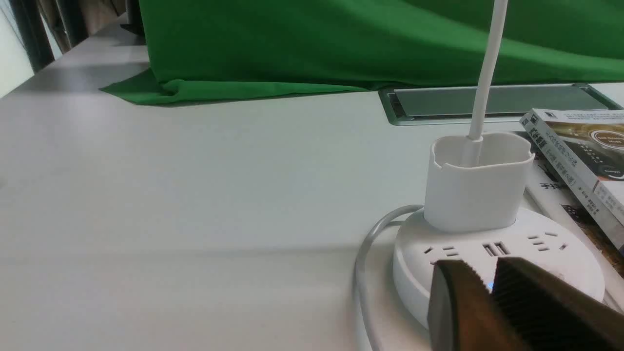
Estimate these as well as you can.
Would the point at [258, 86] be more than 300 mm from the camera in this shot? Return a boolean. True
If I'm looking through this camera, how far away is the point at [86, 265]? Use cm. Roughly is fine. Around 35 cm.
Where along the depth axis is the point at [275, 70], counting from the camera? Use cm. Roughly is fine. Around 59 cm.
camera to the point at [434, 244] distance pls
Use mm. Around 301 mm.
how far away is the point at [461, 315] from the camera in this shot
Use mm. Around 90 mm.
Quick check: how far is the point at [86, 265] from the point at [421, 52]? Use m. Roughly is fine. Around 0.45 m.
